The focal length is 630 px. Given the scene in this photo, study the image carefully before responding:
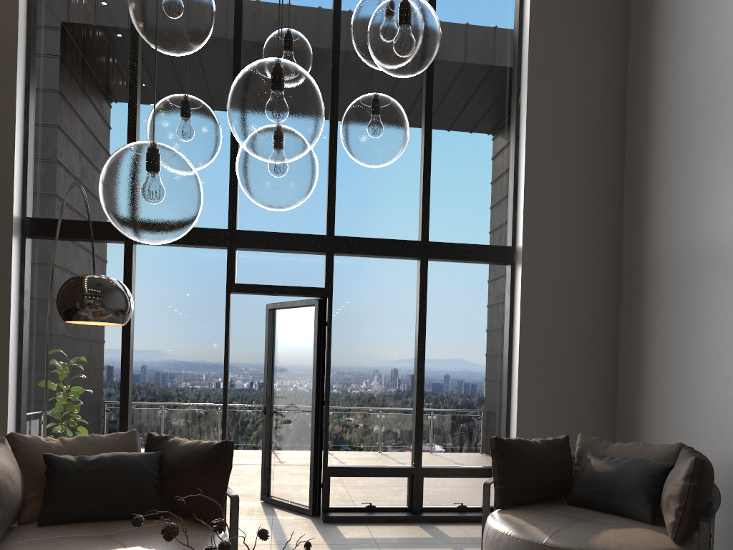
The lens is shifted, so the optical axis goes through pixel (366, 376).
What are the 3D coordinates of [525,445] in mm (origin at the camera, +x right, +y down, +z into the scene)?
(1140, 492, 4483)

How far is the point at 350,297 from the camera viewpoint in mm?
5687

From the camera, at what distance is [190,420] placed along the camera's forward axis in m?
5.51

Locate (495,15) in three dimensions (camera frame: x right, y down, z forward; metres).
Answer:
(1.21, -3.37, 5.85)

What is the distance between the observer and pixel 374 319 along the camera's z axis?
5722mm

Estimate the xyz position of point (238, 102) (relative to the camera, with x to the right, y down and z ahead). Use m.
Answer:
(-0.30, -0.64, 1.46)

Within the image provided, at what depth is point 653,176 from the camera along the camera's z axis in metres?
5.30

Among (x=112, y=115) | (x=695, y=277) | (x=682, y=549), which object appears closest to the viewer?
(x=682, y=549)

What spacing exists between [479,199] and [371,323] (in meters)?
1.55

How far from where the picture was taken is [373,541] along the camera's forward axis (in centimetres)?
489

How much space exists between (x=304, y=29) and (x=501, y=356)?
3458 millimetres

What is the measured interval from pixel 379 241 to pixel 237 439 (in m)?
5.45

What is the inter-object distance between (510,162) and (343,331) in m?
2.23

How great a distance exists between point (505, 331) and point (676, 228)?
5.40ft

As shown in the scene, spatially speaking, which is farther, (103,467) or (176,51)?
(103,467)

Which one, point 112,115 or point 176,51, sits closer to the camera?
point 176,51

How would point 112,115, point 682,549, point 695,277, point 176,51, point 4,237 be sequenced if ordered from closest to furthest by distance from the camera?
point 176,51
point 682,549
point 695,277
point 4,237
point 112,115

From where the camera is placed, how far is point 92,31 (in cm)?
536

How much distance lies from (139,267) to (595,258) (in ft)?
13.4

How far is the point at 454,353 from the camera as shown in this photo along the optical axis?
19.1 ft

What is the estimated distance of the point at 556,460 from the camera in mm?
4542

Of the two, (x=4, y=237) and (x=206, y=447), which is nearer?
(x=206, y=447)

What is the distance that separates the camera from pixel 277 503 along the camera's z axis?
6.02m
